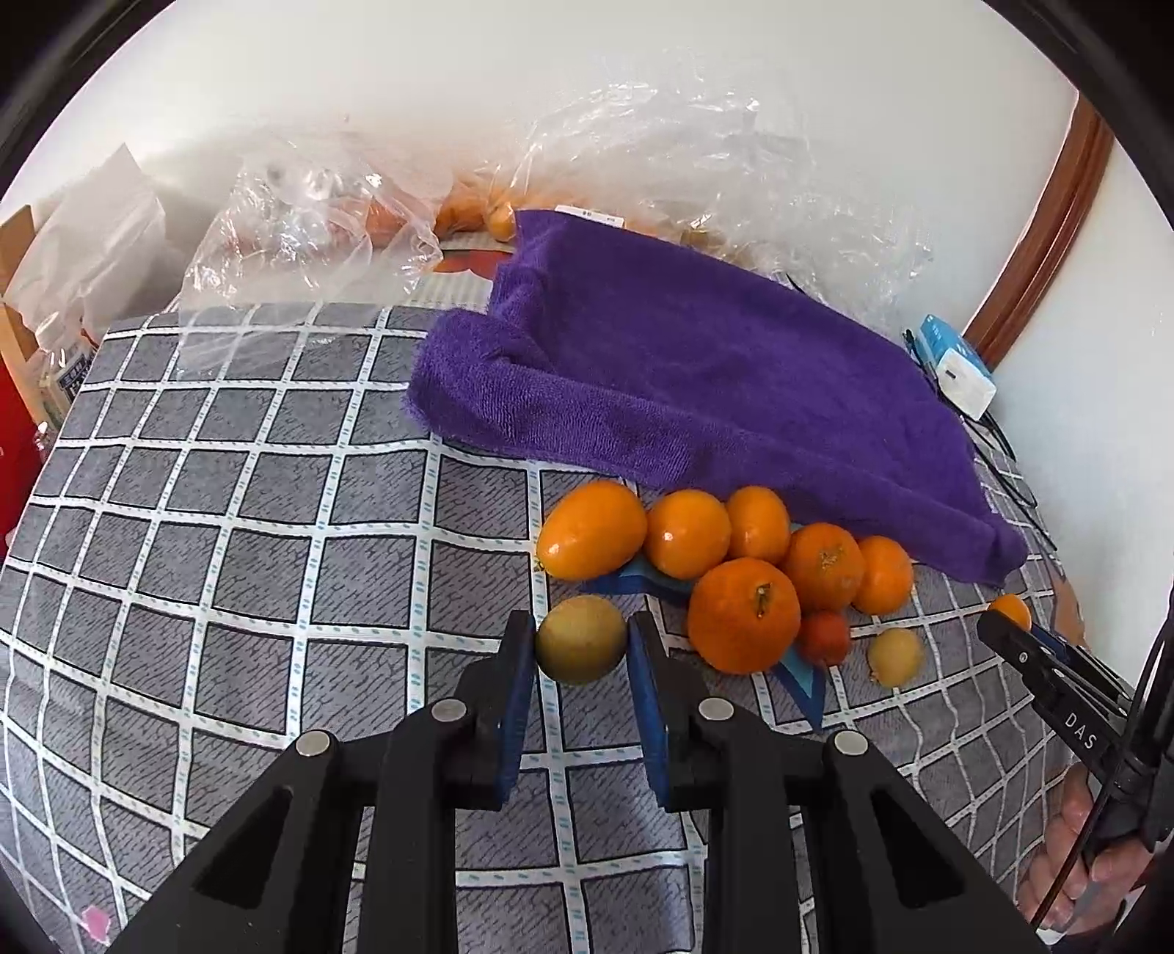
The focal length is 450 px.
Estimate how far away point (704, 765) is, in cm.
6.7
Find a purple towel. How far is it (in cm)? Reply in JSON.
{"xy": [633, 356], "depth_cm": 24.3}
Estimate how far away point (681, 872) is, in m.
0.104
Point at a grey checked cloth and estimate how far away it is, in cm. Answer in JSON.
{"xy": [246, 558], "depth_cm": 13.4}
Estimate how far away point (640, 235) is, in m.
0.289
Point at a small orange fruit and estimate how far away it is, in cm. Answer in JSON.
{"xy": [743, 607], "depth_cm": 13.7}
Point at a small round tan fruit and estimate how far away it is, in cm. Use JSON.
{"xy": [580, 641], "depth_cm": 10.5}
